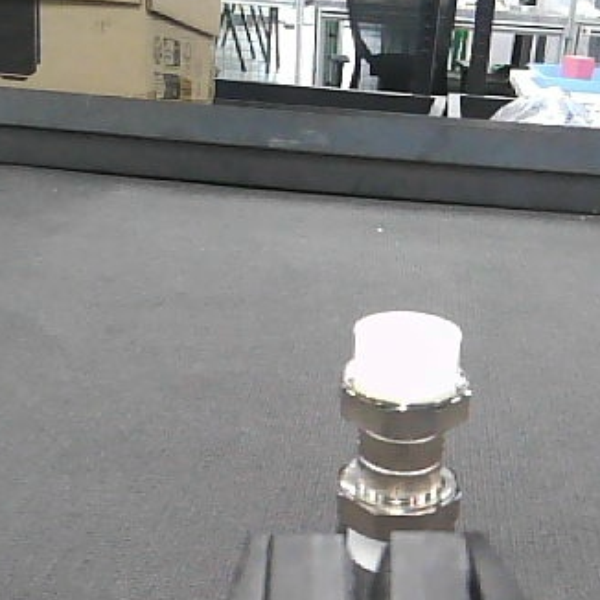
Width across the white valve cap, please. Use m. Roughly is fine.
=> 0.04 m
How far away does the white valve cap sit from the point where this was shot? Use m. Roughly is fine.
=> 0.32 m
